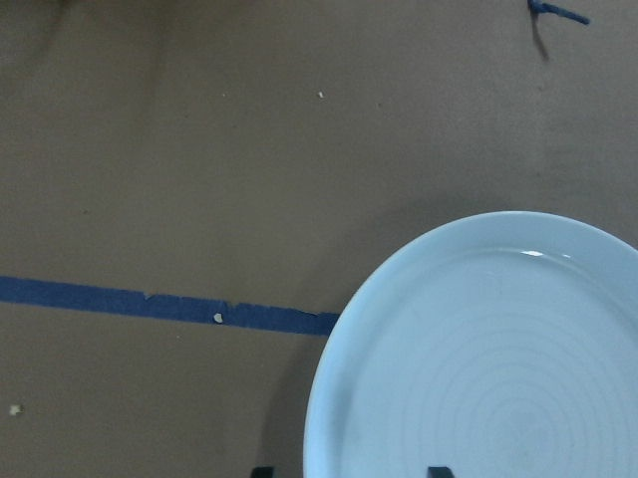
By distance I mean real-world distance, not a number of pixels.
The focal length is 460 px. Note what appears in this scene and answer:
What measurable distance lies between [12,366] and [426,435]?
0.524ft

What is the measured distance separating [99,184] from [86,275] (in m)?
0.038

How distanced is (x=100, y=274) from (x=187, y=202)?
0.146 ft

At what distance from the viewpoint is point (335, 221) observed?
0.203 m

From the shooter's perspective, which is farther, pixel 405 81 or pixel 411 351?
pixel 405 81

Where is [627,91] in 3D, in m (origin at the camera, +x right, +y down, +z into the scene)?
(0.162, -0.079, 0.243)

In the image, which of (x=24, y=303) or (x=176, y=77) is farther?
(x=176, y=77)

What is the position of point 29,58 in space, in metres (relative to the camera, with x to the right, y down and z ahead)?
(-0.124, -0.079, 0.198)

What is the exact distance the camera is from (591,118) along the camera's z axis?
235 mm

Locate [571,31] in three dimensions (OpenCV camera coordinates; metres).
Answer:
(0.134, -0.112, 0.246)

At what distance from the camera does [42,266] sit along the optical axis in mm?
181

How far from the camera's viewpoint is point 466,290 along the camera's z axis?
0.196 m

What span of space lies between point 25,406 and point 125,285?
2.18 inches

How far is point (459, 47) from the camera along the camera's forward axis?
23.2 cm

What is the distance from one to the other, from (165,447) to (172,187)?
0.102 meters

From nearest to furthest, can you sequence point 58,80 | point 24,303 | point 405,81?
1. point 24,303
2. point 58,80
3. point 405,81

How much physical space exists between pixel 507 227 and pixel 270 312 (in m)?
0.105

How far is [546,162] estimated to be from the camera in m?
0.226

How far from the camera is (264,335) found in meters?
0.188

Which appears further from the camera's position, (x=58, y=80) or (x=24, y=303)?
(x=58, y=80)

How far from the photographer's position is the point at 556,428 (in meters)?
0.191

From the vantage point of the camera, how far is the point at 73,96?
0.647 feet

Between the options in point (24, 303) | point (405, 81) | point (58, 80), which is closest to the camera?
point (24, 303)
